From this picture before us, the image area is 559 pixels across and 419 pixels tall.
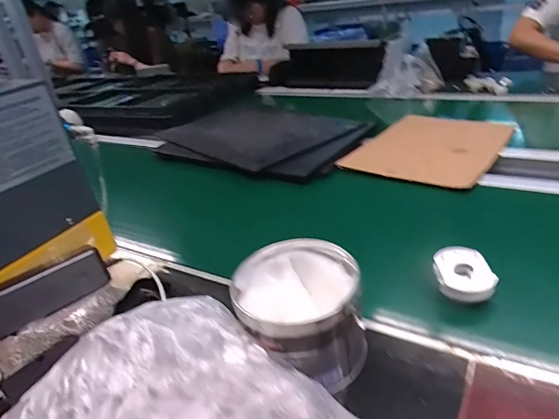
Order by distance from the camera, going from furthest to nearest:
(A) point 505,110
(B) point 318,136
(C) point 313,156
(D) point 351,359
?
(A) point 505,110
(B) point 318,136
(C) point 313,156
(D) point 351,359

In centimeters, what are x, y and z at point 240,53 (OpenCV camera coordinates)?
(-19.4, -78.2, 207.8)

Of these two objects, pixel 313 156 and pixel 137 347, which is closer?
pixel 137 347

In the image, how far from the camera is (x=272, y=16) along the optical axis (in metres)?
1.910

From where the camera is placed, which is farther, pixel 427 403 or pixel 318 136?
pixel 318 136

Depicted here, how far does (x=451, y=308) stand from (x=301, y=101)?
1.073 meters

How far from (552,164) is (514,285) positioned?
0.243 metres

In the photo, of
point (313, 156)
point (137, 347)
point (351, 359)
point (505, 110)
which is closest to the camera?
point (137, 347)

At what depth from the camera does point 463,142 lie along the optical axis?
88.0cm

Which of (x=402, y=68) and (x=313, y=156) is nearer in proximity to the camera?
(x=313, y=156)

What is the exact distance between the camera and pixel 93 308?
0.499 metres

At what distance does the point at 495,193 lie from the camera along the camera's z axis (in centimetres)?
73.5

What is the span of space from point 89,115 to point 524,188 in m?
1.245

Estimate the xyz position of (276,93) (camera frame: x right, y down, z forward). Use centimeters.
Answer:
(-1.0, -47.3, 168.0)

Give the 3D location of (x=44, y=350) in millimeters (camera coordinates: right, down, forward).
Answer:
(-255, 154, 464)

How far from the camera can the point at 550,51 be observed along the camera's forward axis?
1.245 m

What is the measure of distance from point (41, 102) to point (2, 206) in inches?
5.33

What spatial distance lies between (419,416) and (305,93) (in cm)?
135.9

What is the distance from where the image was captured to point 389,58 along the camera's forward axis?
1355 millimetres

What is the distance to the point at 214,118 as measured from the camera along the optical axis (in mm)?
1413

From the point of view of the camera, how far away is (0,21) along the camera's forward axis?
144.0cm

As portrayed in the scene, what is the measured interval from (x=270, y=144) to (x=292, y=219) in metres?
0.189

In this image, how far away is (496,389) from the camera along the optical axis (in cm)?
37.2
